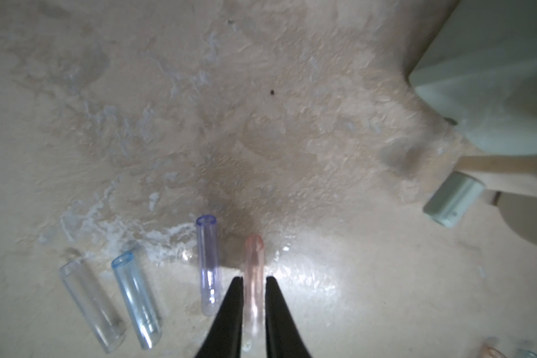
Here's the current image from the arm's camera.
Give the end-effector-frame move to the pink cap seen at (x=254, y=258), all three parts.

Left: 0.0 in, then up: 0.3 in, then forward: 0.4 in.

